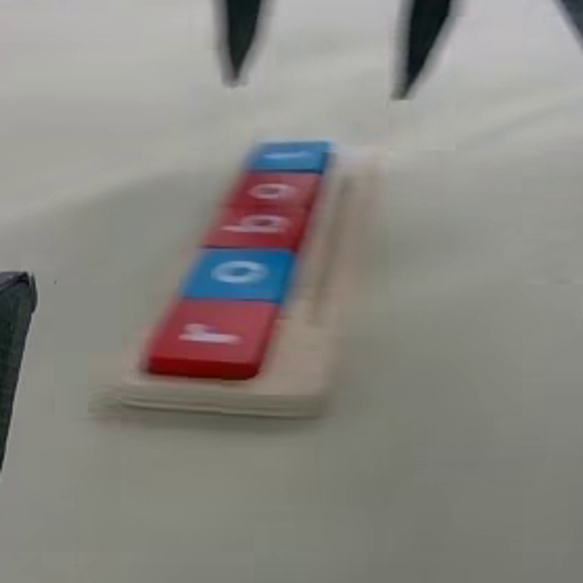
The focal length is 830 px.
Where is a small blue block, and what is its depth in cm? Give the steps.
Position in the image: (247, 276)
Edges: (191, 273), (290, 278)
Span in the image = √((290 - 191)² + (278 - 273)²) = 99 px
Real span ≈ 3.1 cm
Distance from the camera = focal length · real span / span in the image = 830 · 3.1 / 99 = 26.0 cm
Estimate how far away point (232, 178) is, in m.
0.358
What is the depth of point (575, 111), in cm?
38.5
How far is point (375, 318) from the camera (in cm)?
25.6
